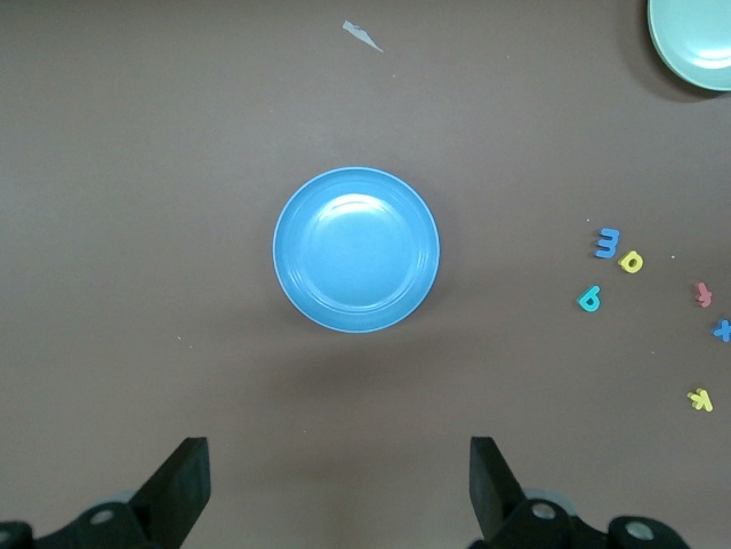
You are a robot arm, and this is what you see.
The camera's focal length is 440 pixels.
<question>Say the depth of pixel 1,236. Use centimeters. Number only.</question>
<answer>53.5</answer>
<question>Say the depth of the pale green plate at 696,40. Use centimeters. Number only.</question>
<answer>51.5</answer>
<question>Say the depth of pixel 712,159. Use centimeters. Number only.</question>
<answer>54.6</answer>
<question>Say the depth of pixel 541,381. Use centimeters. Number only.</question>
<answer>58.6</answer>
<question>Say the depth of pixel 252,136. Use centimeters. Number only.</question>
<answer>52.6</answer>
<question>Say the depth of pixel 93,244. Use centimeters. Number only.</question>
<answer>54.0</answer>
